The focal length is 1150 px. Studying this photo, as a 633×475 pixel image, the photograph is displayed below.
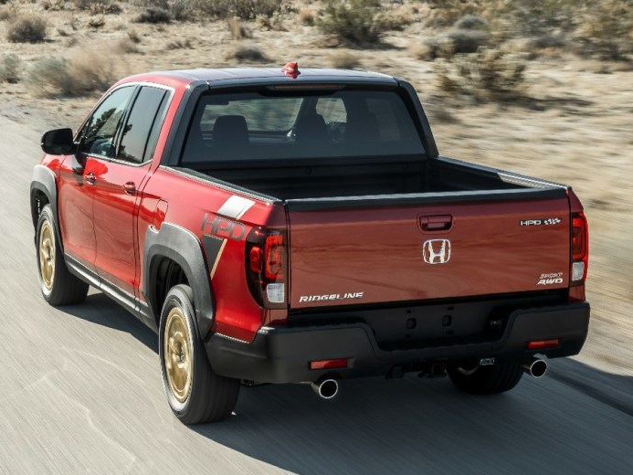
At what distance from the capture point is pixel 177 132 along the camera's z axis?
20.6 ft

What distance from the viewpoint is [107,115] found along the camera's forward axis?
24.4 feet

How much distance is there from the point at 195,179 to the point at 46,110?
17429mm

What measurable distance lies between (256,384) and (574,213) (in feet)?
5.62

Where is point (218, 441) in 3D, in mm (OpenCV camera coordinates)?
(-470, 982, 5511)

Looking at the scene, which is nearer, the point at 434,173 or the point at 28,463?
the point at 28,463

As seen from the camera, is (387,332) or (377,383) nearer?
(387,332)

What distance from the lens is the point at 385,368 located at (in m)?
5.20

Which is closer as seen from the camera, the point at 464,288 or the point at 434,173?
the point at 464,288

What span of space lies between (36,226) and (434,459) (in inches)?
174

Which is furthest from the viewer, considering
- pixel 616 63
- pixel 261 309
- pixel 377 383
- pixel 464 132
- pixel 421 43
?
pixel 421 43

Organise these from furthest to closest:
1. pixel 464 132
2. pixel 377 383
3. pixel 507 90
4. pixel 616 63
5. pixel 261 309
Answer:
1. pixel 616 63
2. pixel 507 90
3. pixel 464 132
4. pixel 377 383
5. pixel 261 309

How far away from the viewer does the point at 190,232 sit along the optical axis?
5.52m

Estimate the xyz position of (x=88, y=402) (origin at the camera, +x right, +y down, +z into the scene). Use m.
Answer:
(-1.21, 0.87, 6.06)

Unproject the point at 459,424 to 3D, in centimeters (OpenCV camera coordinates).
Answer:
(72, 94, 579)

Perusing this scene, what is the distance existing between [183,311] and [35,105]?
18793mm

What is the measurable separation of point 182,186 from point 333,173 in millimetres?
1273

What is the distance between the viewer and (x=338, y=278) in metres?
5.01

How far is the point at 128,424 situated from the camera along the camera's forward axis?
573 cm

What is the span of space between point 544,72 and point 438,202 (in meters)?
21.4

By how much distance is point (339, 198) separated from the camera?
5039 mm

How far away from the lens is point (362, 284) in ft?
16.6

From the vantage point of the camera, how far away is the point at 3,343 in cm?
723
